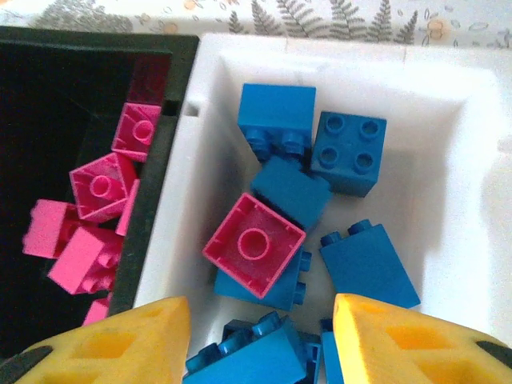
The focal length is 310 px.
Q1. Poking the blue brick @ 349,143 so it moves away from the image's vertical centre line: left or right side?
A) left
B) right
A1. A

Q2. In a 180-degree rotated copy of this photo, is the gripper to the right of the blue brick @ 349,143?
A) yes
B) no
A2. A

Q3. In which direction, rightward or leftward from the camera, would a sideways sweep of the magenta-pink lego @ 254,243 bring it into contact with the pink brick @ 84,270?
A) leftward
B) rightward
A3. A

